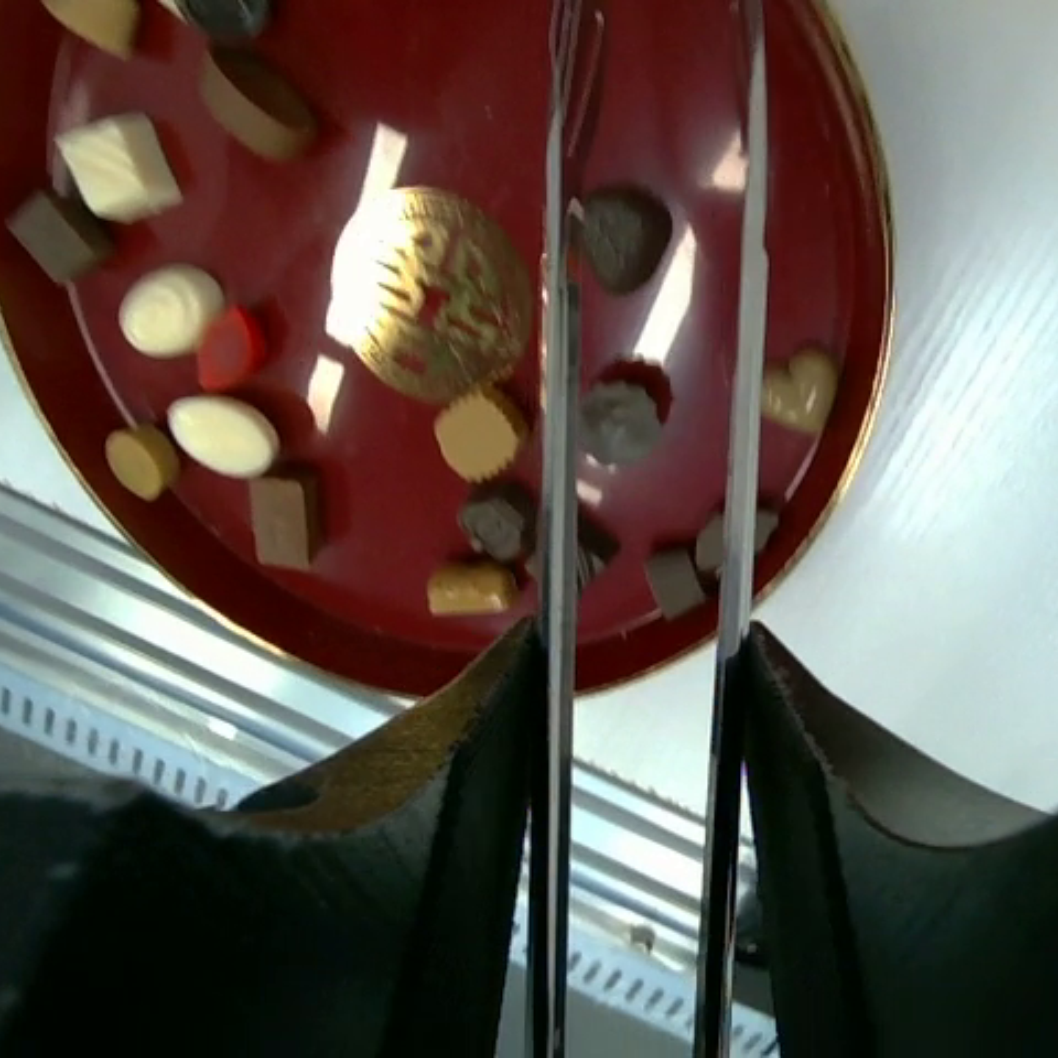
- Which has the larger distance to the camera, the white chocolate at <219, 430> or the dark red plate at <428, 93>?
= white chocolate
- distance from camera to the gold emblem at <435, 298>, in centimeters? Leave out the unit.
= 29.2
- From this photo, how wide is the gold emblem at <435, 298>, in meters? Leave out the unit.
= 0.071
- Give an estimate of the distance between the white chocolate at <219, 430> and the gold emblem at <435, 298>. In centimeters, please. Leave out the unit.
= 9.3
